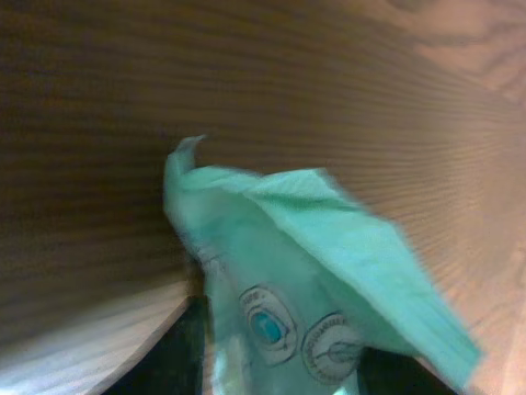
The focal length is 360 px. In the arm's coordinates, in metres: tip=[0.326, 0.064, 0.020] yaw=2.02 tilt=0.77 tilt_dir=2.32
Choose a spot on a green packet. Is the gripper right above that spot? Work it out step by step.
Green packet: at (320, 290)
Spot straight below the gripper: (269, 326)
Gap right in the picture ≈ -0.003 m
Gap up in the picture ≈ 0.019 m
Picture right, in the arm's axes = (cos(yaw), sin(yaw)) = (cos(2.02), sin(2.02)) = (-0.434, 0.901)
Picture up, in the arm's axes = (-sin(yaw), cos(yaw)) = (-0.901, -0.434)
Move = gap right × picture right + gap up × picture up = -0.003 × (-0.434, 0.901) + 0.019 × (-0.901, -0.434) = (-0.016, -0.011) m
Goal = tip + move = (0.326, 0.064) + (-0.016, -0.011) = (0.310, 0.053) m
Distance to move = √((-0.016)² + (-0.011)²) = 0.019 m
Lined up (within 0.02 m)? 0.019 < 0.02, so yes
